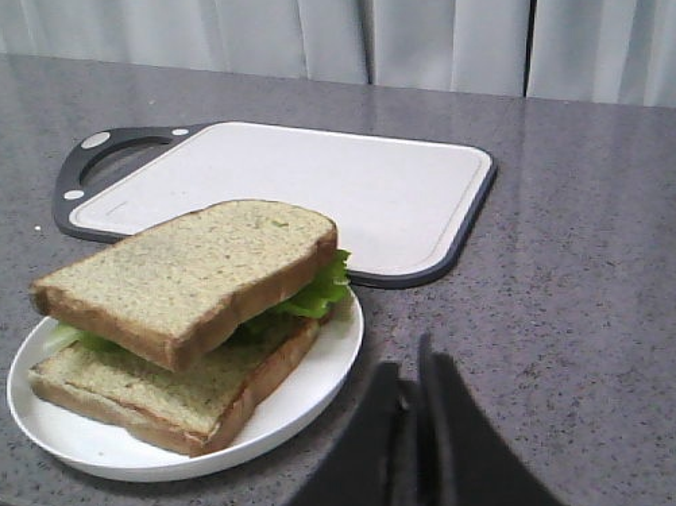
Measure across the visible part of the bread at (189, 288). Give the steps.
Physical size ≈ 13.8 cm
Endpoints: (93, 333), (333, 221)
Apparent size = √((333 - 93)² + (333 - 221)²) = 265 px
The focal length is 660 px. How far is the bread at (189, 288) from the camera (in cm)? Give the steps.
Distance = focal length × physical size / apparent size = 660 × 13.8 / 265 = 34.4 cm
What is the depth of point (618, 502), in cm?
29.4
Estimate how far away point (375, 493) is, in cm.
7.4
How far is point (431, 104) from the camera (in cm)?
77.3
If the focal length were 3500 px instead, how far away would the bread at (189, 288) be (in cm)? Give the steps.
Distance = focal length × physical size / apparent size = 3500 × 13.8 / 265 = 182.3 cm
